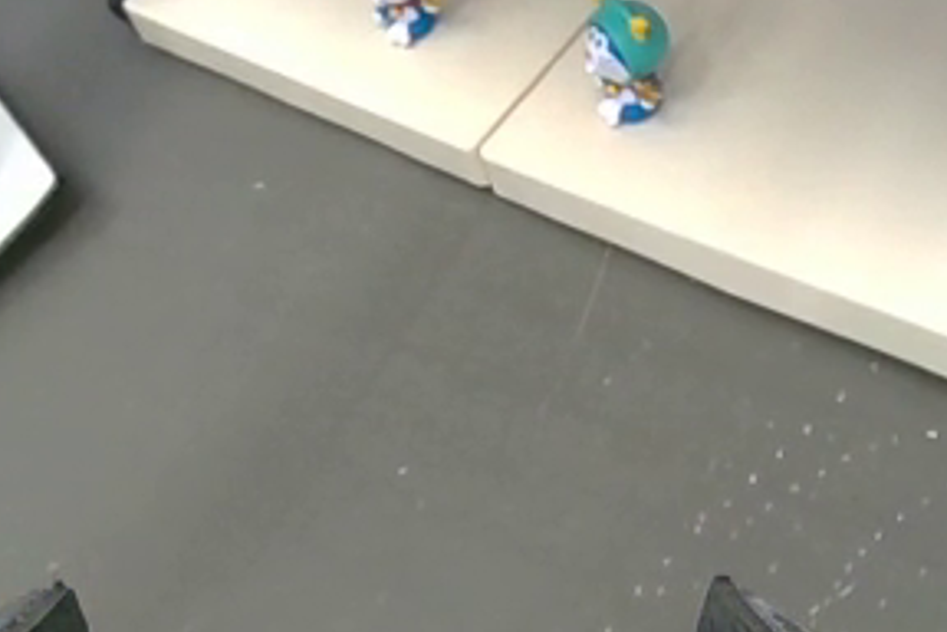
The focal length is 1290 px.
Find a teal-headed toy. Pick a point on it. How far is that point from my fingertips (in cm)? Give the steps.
Where the fingertips would meet: at (387, 614), depth ≈ 14.9 cm
Teal-headed toy: at (629, 34), depth ≈ 43.3 cm
Ahead = object depth - fingertip depth = 43.3 - 14.9 = 28.4 cm
Right of the fingertips ≈ 7.4 cm
Down from the fingertips ≈ -15.6 cm
Straight-line distance = √(ahead² + right² + down²) = √(28.4² + 7.4² + (-15.6)²) = 33.2 cm
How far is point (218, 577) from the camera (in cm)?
46.2
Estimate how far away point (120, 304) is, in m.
0.55
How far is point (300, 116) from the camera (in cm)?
56.9
